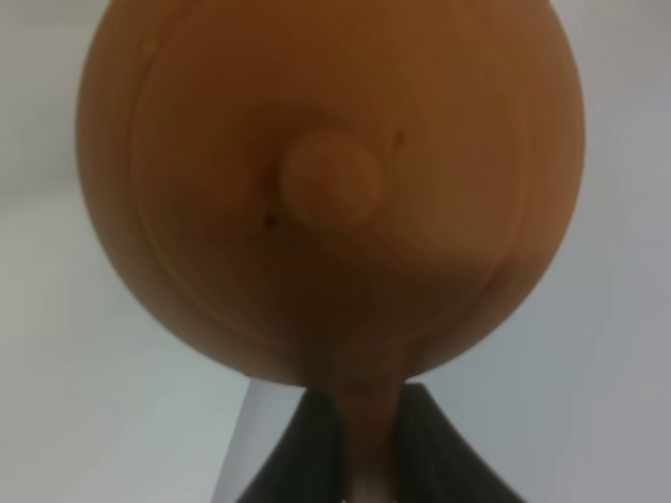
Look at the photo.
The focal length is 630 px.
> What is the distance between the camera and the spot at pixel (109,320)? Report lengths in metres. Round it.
About 0.26 m.
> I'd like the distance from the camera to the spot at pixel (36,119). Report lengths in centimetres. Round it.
The camera is 17 cm from the spot at pixel (36,119).
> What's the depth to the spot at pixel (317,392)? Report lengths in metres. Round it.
Close to 0.11 m.
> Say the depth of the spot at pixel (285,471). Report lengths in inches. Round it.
Maybe 3 in.
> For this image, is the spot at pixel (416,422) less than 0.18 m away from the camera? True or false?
True.
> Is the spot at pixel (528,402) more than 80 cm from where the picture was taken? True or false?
False.
